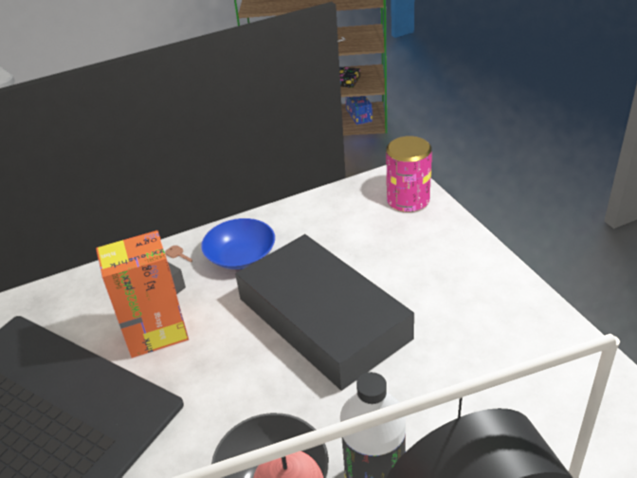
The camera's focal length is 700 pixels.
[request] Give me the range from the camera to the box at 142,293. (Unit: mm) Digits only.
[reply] 916
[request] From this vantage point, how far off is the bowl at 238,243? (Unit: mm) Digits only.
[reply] 1154
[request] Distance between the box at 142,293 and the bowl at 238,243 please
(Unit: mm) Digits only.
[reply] 266
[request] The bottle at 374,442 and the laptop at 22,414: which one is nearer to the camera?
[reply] bottle
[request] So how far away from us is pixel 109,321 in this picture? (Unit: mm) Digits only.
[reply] 1039
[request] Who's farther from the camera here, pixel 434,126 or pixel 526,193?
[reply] pixel 434,126
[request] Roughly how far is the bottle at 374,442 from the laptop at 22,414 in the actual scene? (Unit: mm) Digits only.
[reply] 487
